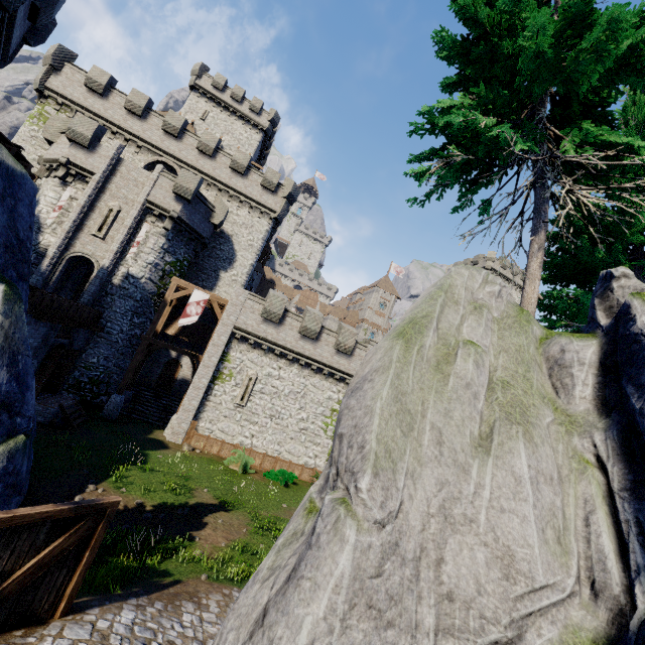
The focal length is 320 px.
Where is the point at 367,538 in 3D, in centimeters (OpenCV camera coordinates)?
(26, 127, 189)

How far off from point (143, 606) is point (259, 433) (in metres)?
15.9

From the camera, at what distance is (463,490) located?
224 cm

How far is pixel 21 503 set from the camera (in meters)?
9.47

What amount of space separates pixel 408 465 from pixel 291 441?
73.9 ft

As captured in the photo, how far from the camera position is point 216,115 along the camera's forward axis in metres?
41.5

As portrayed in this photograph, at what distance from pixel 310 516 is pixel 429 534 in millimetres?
844

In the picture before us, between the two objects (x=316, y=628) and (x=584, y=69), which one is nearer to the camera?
(x=316, y=628)

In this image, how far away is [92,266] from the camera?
2525 centimetres

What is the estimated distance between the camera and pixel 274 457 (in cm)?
2261

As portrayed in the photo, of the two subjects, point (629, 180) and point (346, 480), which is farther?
point (629, 180)

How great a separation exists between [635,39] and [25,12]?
18905 mm

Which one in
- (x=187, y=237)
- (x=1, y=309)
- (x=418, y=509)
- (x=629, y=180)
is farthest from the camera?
(x=187, y=237)

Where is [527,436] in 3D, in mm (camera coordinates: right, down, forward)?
(1602, 894, 2520)

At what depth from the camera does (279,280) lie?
7262 cm

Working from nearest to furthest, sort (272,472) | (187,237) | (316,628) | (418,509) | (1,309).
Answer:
(316,628), (418,509), (1,309), (272,472), (187,237)

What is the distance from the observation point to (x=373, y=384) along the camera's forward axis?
2.75 m

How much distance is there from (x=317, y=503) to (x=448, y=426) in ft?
3.90

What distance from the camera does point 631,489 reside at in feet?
7.21

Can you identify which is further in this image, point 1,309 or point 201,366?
point 201,366

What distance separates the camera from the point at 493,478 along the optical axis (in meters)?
2.30

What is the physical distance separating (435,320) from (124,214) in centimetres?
2543

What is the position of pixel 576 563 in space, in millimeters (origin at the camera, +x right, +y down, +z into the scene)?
(1621, 1538, 2055)
